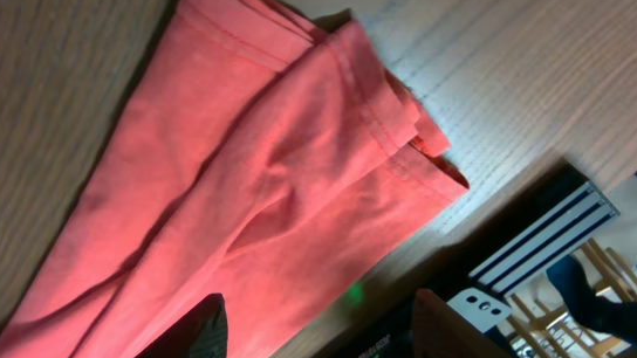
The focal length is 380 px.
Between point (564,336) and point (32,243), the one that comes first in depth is point (32,243).
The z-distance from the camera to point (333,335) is 323 mm.
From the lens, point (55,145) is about 180 mm away.
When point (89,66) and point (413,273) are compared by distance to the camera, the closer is point (89,66).
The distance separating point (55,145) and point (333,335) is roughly 249 mm.
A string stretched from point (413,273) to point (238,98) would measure 198 mm.
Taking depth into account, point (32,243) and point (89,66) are 115 mm apart.
